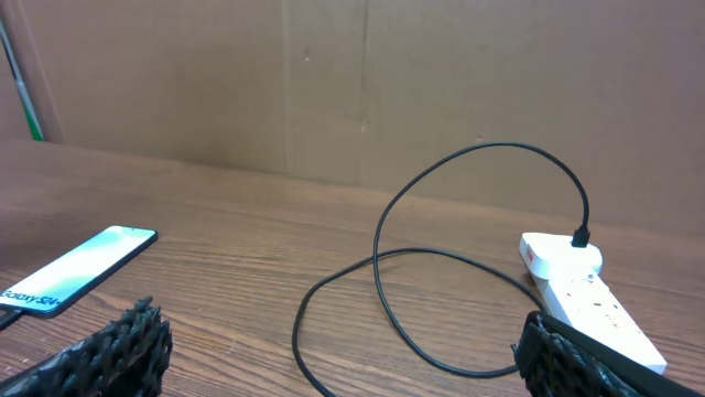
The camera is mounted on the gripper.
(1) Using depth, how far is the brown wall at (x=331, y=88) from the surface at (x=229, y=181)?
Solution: 0.252 metres.
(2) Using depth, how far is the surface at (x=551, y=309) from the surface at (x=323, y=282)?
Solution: 0.241 metres.
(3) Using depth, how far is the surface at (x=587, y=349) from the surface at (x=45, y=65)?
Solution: 1.128 metres.
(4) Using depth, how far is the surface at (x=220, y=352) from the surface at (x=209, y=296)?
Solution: 0.081 metres.
